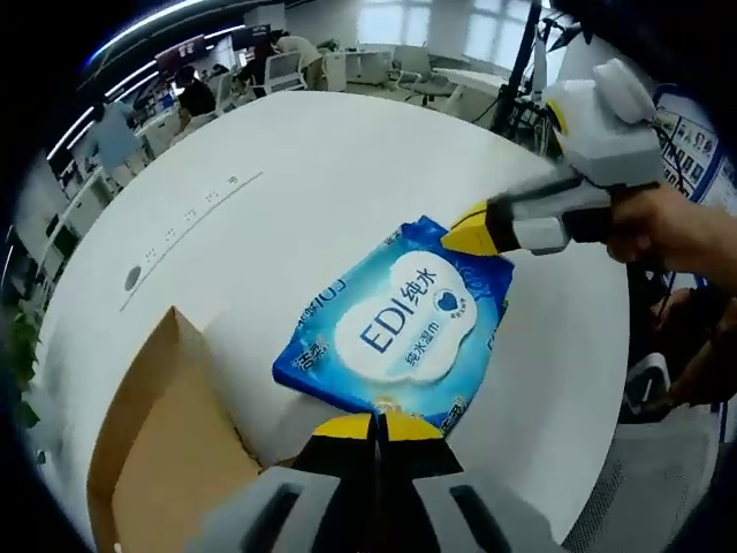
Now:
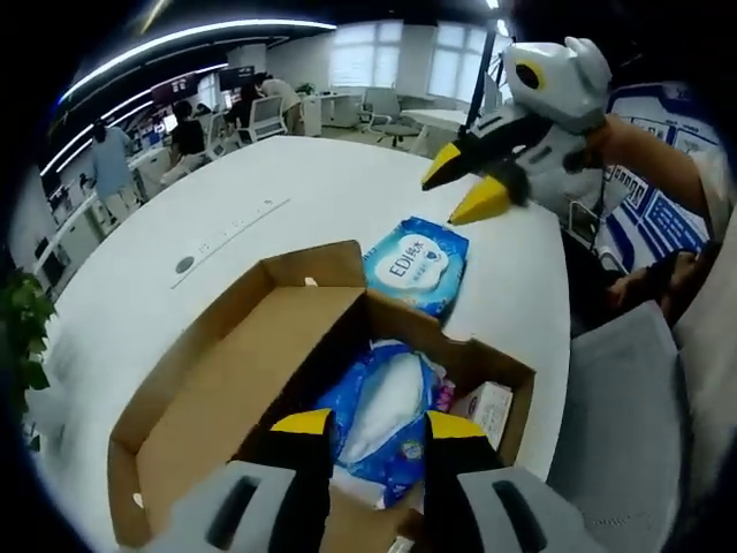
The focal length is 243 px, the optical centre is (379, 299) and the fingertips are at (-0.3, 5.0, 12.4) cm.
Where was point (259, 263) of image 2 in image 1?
[170, 311]
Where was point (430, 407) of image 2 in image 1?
out of view
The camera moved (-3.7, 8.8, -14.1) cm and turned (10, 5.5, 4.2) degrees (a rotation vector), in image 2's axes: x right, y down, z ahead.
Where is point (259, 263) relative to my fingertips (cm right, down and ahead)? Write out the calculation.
Match in image 1: (170, 311)
Lens distortion: too large to triangulate
Depth ~ 26.4 cm
Right of the camera ~ -14.4 cm
Down from the camera ~ -4.4 cm
From the fingertips = (right, down, depth) - fingertips = (-14.4, -4.4, 26.4) - (-0.3, 5.0, 12.4) = (-14.1, -9.4, 14.0) cm
Between the fingers? no
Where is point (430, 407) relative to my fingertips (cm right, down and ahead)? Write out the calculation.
Match in image 1: out of view, so can't triangulate
Depth ~ 16.6 cm
Right of the camera ~ 3.8 cm
Down from the camera ~ 8.0 cm
From the fingertips = (right, down, depth) - fingertips = (3.8, 8.0, 16.6) - (-0.3, 5.0, 12.4) = (4.1, 3.0, 4.2) cm
Between the fingers? no
